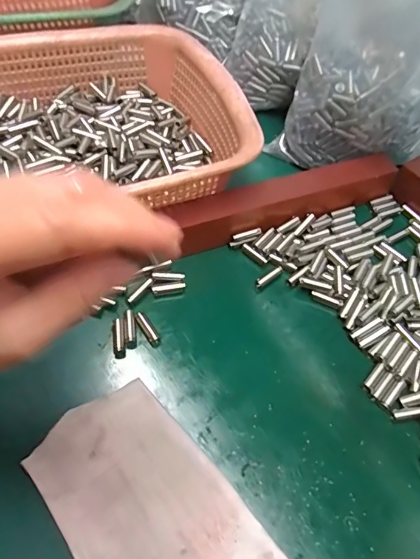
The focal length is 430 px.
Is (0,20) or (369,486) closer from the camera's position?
(369,486)

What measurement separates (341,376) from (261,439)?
72 millimetres

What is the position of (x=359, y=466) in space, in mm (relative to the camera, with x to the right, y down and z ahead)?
(93, 115, 267)

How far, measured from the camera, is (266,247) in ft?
1.130

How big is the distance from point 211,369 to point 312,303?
0.096 metres

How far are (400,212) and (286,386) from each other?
20.3 centimetres

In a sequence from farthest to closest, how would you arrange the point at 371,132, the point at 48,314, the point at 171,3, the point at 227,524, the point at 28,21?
1. the point at 171,3
2. the point at 28,21
3. the point at 371,132
4. the point at 227,524
5. the point at 48,314

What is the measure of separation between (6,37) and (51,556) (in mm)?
408

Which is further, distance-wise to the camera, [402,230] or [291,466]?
[402,230]

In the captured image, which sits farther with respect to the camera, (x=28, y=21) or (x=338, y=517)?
(x=28, y=21)

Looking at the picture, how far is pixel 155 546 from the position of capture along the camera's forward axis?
0.238m

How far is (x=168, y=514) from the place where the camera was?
0.809 feet

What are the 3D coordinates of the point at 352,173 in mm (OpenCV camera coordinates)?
(123, -92, 362)

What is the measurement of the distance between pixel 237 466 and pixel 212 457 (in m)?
0.016

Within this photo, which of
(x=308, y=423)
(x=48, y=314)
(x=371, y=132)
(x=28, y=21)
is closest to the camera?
(x=48, y=314)

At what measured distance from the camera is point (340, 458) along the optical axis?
0.883 feet

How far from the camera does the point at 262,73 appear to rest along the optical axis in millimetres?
424

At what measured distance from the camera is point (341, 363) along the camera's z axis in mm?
304

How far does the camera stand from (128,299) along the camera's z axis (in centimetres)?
32.1

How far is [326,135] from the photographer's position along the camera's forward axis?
375mm

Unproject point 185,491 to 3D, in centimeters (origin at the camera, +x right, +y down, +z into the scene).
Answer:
(-1.3, 12.2, 25.3)

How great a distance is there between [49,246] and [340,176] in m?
0.289

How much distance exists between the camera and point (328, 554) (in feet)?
0.794
